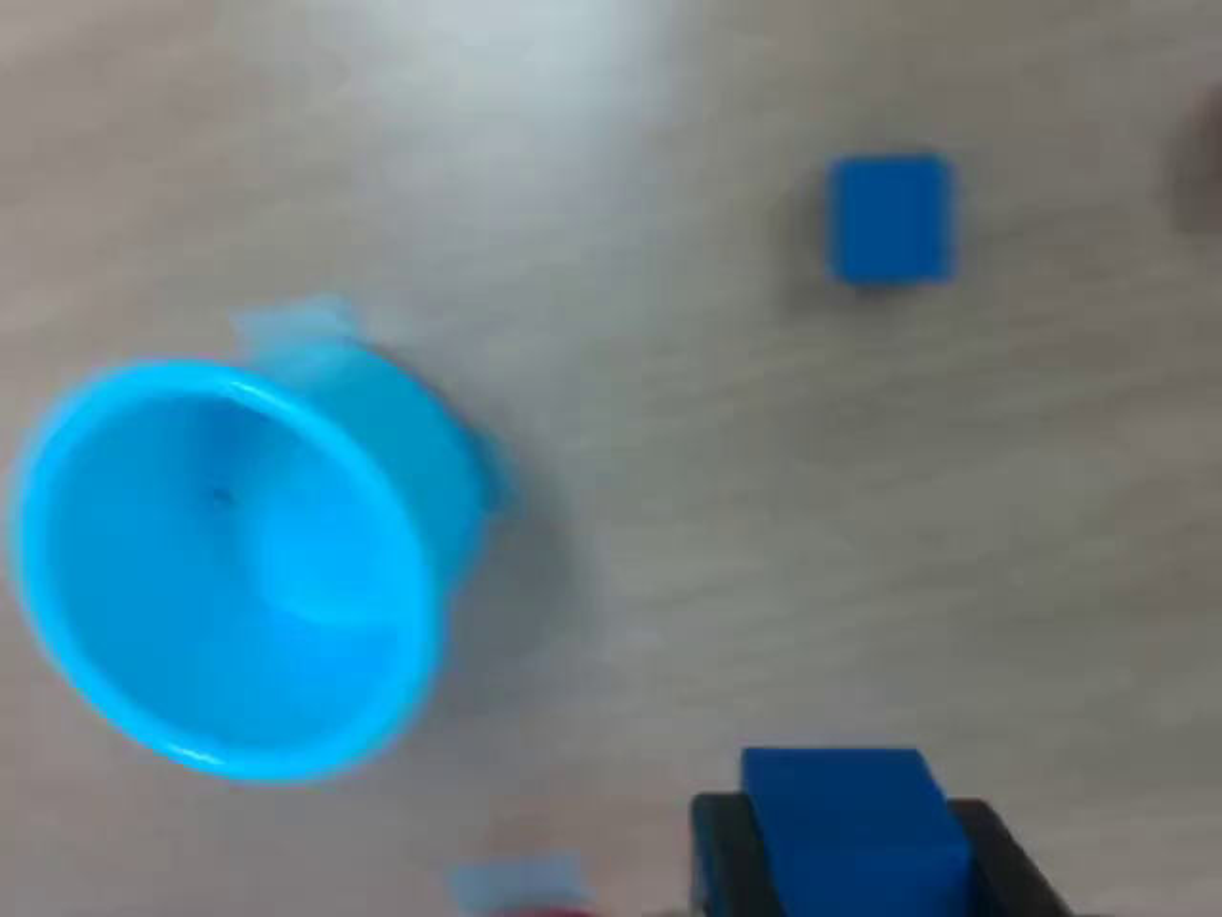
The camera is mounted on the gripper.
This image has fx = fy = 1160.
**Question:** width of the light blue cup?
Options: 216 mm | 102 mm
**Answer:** 102 mm

